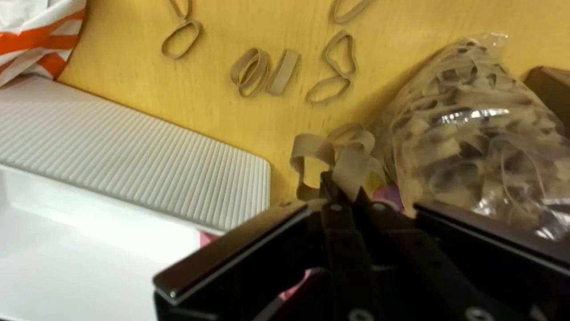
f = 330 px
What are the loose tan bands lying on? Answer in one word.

table

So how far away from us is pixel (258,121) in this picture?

41.9cm.

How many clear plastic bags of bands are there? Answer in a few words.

one bag

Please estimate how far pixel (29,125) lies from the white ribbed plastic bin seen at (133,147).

9.5cm.

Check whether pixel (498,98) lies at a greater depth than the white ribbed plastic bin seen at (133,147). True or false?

False.

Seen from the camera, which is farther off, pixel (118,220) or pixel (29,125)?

Pixel (118,220).

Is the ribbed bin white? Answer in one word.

yes

